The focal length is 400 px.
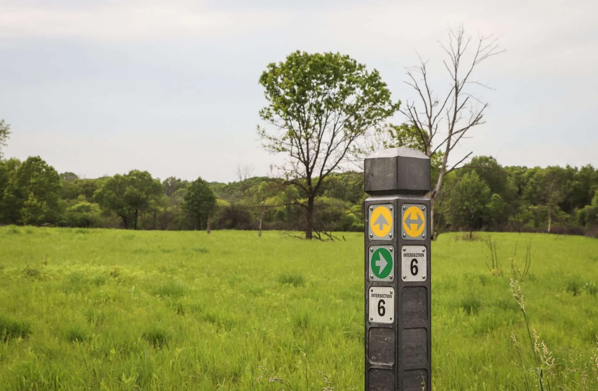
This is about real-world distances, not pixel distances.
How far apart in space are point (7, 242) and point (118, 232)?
13.0 meters

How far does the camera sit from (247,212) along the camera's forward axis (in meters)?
57.2

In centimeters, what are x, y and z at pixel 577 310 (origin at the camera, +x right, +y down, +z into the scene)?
(437, 180, 625)

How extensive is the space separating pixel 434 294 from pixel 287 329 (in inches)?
141

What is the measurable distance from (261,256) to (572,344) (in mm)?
9493

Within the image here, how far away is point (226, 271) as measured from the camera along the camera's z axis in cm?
980

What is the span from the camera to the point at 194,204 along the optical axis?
57594mm

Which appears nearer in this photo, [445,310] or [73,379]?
[73,379]

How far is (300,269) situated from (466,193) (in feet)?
183

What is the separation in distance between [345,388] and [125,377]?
184 cm

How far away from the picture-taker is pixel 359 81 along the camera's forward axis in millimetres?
24234

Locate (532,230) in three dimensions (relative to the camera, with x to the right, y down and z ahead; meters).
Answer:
(29.48, 4.42, 50.28)

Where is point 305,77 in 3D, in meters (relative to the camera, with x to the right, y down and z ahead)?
(0.38, -6.95, 23.47)

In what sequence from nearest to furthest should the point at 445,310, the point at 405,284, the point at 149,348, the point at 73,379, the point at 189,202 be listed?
1. the point at 405,284
2. the point at 73,379
3. the point at 149,348
4. the point at 445,310
5. the point at 189,202

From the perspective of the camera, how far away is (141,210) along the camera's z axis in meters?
61.8

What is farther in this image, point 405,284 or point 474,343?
point 474,343

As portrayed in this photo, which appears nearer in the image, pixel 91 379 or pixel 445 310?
pixel 91 379

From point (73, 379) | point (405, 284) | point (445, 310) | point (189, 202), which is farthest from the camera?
point (189, 202)

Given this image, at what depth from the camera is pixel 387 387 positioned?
1866 mm

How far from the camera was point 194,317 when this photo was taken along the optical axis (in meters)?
5.50

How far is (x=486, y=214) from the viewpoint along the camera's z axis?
205 ft

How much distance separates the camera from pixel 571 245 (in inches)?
867

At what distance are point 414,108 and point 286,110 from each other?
756cm
